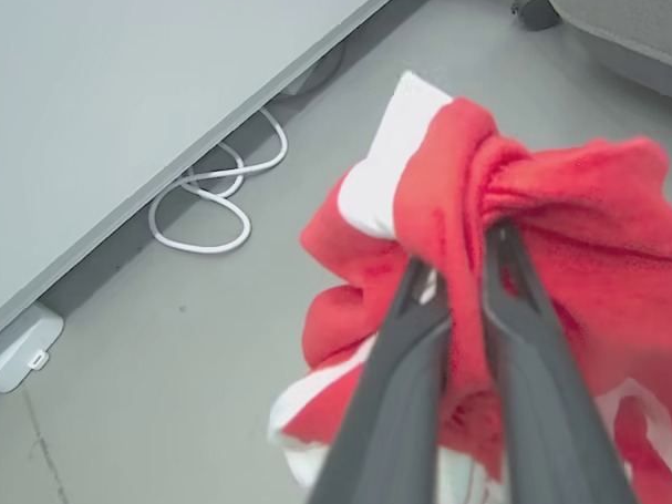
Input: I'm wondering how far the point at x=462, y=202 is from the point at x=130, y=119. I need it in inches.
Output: 22.7
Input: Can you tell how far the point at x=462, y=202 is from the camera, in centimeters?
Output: 9.0
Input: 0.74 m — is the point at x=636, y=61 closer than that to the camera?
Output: Yes
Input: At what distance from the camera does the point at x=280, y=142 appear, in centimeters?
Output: 72.2
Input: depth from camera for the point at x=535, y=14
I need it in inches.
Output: 25.1
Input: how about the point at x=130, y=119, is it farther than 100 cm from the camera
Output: No
